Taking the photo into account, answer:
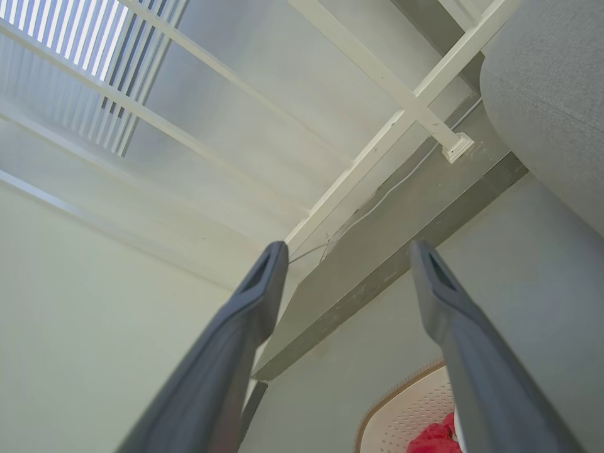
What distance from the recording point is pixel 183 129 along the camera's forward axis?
101.4cm

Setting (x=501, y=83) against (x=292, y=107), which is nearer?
(x=501, y=83)

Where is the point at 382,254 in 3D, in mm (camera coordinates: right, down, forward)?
(217, 75, 804)

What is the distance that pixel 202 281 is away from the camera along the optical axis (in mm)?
1073

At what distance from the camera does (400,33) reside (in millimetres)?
825

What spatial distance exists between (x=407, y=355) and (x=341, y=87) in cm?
75.5

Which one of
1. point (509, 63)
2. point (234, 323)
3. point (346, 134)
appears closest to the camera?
point (234, 323)

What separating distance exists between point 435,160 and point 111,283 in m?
1.012

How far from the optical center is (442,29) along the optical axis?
745 millimetres

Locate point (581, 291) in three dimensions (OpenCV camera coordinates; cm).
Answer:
(42.9, 10.1, 41.9)

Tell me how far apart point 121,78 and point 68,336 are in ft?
2.388

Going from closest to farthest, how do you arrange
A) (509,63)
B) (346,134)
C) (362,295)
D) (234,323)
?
(234,323) < (509,63) < (362,295) < (346,134)

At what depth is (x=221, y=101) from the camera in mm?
957

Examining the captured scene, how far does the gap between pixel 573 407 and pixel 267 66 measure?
99.6cm

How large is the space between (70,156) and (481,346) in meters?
1.147

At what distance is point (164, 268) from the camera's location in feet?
3.382

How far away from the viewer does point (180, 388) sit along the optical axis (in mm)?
65

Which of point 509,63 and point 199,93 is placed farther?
point 199,93

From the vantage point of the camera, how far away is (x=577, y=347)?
0.391m

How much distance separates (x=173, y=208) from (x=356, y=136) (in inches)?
25.19

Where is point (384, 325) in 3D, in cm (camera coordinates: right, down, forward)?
(21.0, 25.4, 76.8)

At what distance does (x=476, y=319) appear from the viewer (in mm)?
71
